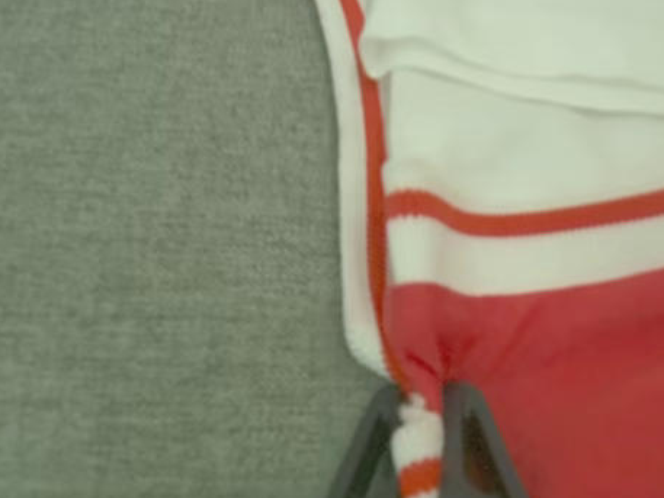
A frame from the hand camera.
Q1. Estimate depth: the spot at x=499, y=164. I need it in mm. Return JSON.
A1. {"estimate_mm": 127}

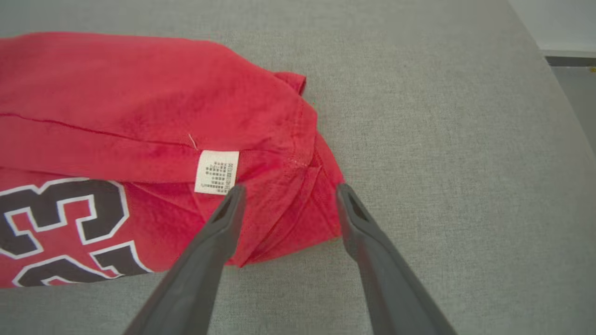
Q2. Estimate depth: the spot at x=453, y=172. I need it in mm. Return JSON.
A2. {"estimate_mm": 183}

